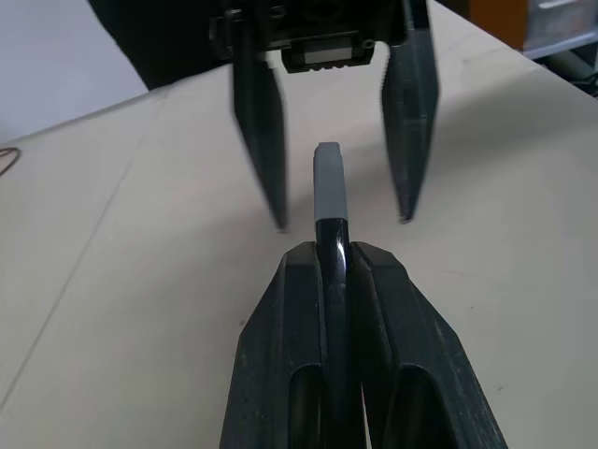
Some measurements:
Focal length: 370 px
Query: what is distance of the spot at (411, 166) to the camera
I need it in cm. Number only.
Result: 10.8
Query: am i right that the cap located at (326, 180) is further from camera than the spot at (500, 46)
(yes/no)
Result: no
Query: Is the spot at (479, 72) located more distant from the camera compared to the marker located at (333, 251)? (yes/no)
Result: yes
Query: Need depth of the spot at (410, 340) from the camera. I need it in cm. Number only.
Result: 6.1
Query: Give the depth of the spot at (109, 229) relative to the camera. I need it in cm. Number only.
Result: 33.2
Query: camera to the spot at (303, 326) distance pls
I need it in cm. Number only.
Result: 6.4
